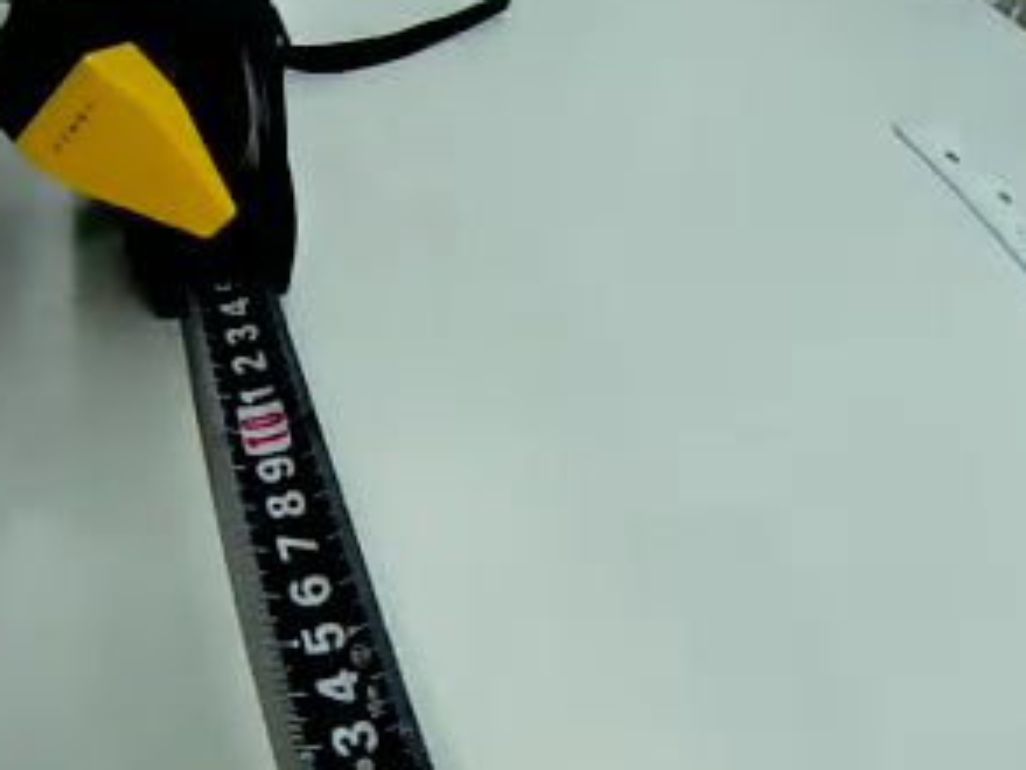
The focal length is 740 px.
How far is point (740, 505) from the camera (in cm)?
16.7
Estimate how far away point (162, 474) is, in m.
0.16
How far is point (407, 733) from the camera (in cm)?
11.7
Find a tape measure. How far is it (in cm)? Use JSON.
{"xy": [334, 694], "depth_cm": 12.1}
